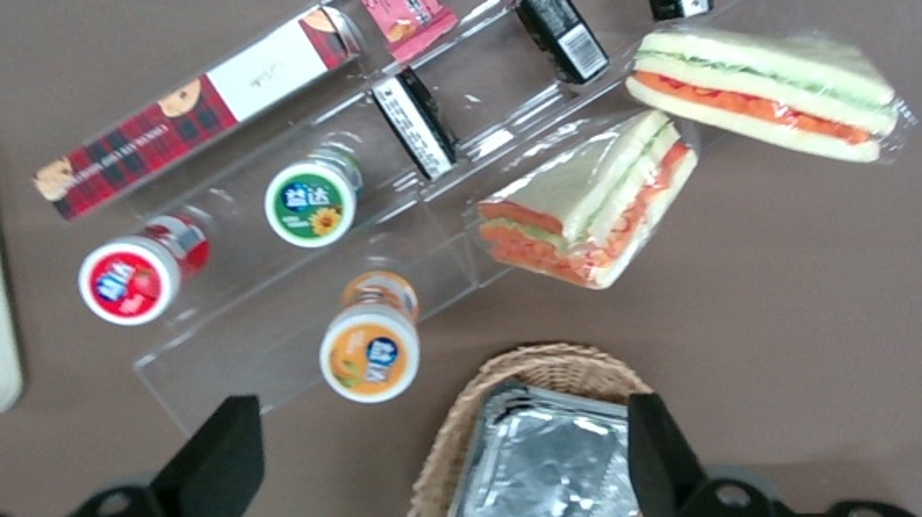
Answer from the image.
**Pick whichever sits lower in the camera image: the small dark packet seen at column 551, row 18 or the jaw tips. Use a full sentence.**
In the camera image, the jaw tips appear lower than the small dark packet seen at column 551, row 18.

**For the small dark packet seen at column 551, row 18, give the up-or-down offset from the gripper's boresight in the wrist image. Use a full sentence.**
Measured in the wrist cam image, the small dark packet seen at column 551, row 18's vertical distance from the end effector's aim line is 0.128 m up.

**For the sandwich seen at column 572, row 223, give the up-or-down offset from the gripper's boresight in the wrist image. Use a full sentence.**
Measured in the wrist cam image, the sandwich seen at column 572, row 223's vertical distance from the end effector's aim line is 0.011 m up.

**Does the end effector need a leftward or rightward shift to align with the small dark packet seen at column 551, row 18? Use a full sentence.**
The side of the gripper that the small dark packet seen at column 551, row 18 is on is the right.

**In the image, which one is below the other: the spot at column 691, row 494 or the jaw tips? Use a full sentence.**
In the image, the spot at column 691, row 494 is below the jaw tips.

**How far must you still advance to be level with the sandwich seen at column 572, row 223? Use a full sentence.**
The forward distance from the fingertips along the gripper's axis to the sandwich seen at column 572, row 223 is 0.175 m.

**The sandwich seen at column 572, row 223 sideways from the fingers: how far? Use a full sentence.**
Taken left-right from the claw, the sandwich seen at column 572, row 223 is located 0.051 m right.

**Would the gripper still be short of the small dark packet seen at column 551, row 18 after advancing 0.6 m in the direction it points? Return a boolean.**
False

